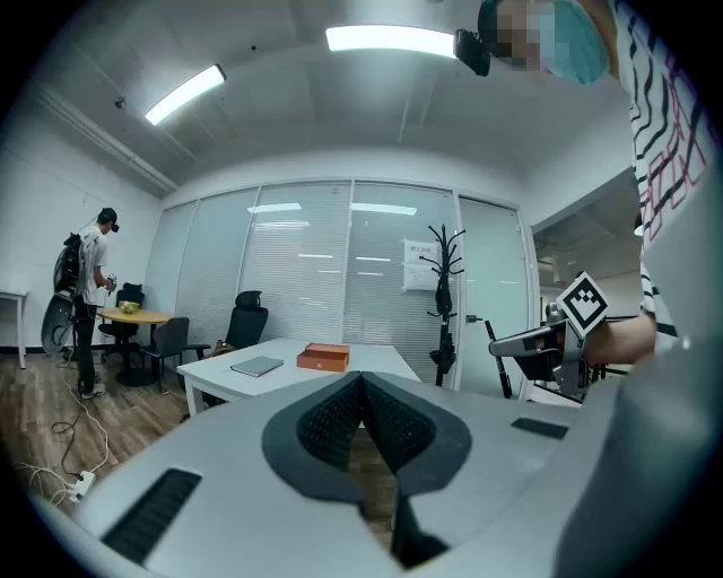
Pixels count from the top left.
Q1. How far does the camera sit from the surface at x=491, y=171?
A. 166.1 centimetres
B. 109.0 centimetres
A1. A

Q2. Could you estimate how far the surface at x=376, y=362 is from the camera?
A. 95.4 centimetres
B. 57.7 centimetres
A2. A

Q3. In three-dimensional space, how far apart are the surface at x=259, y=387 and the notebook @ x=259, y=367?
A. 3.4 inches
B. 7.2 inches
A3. B

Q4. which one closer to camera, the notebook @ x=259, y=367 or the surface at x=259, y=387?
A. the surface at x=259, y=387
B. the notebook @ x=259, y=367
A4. A

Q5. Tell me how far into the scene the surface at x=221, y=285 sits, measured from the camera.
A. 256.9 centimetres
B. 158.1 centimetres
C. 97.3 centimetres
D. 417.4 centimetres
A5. B

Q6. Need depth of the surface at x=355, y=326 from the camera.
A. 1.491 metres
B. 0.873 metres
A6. A

